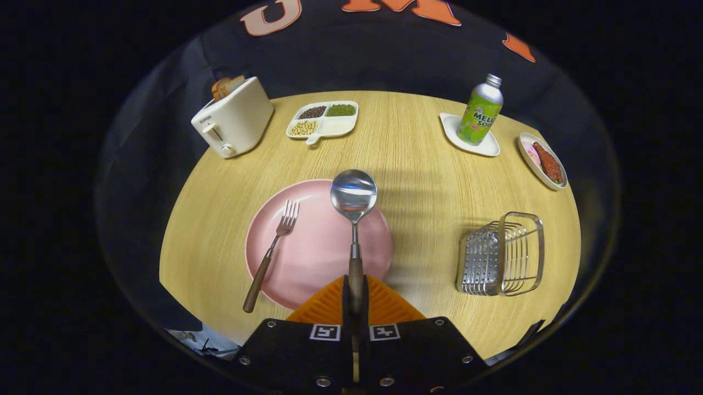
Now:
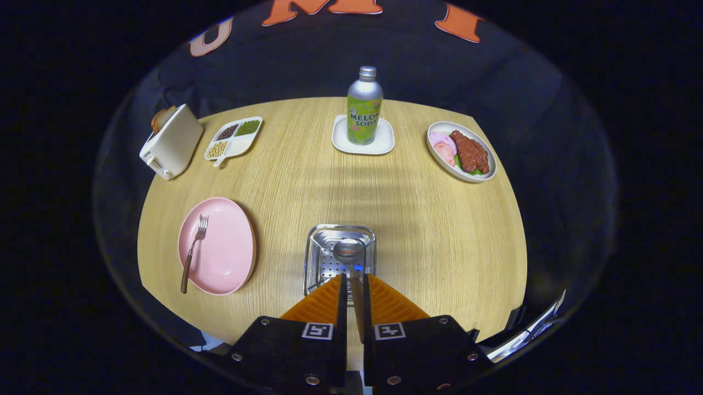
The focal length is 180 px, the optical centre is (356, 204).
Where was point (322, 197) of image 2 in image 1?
[452, 192]
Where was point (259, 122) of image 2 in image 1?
[353, 106]
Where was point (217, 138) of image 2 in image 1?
[300, 117]
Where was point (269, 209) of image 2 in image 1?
[395, 200]
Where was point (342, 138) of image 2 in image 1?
[454, 135]
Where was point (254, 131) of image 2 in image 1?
[353, 114]
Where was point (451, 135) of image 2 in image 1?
[534, 146]
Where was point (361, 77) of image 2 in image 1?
[489, 81]
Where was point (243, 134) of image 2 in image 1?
[337, 115]
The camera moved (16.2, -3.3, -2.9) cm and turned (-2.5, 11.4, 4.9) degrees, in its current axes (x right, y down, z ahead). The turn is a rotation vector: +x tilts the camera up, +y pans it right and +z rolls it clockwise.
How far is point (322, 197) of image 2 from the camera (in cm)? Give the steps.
In image 1: (452, 192)
Lens distortion: too large to triangulate
Estimated depth ~ 32.0 cm
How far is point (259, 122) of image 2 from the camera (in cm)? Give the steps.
In image 1: (353, 106)
Lens distortion: too large to triangulate
Estimated depth ~ 39.5 cm
